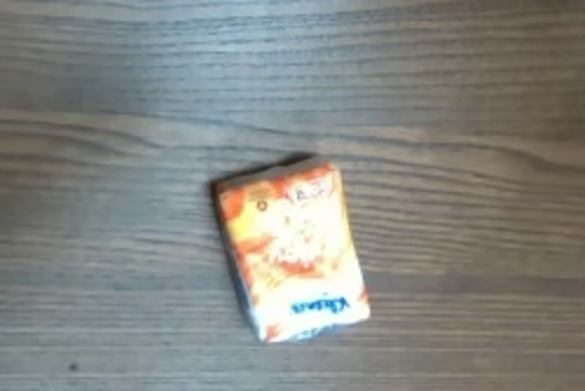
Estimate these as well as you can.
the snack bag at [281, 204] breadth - 52 millimetres
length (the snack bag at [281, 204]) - 77 millimetres
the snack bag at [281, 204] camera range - 325 millimetres
